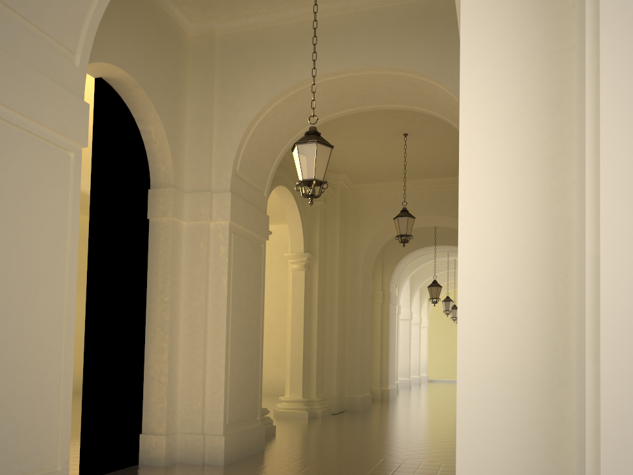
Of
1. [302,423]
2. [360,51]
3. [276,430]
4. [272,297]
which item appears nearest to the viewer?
[360,51]

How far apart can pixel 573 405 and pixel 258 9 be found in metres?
7.67

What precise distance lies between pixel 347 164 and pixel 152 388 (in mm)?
8898

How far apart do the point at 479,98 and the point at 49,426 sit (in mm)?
4373

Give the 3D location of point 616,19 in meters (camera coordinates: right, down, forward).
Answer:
(1.26, -0.90, 2.54)

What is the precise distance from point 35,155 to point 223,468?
4.75m

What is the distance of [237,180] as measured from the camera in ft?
29.0

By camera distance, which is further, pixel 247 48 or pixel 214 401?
pixel 247 48

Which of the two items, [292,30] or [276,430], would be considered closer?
[292,30]

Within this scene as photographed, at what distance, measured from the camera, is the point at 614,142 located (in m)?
2.44

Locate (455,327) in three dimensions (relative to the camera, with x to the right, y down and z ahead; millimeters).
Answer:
(10224, 6596, 41014)

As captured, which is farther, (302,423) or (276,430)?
(302,423)

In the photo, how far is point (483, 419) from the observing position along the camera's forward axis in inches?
107

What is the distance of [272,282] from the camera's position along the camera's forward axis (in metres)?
22.2

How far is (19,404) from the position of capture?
14.9 ft

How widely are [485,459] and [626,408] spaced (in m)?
0.75

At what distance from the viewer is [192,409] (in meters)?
7.97

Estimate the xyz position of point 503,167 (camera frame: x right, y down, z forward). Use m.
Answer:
(0.95, -0.35, 2.95)

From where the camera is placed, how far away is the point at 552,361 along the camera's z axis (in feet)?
8.80

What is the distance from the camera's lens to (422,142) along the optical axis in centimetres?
1364

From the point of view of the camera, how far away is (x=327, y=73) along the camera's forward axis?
8.47 m

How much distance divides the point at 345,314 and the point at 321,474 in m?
9.02

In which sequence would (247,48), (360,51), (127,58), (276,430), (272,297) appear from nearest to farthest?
(127,58), (360,51), (247,48), (276,430), (272,297)
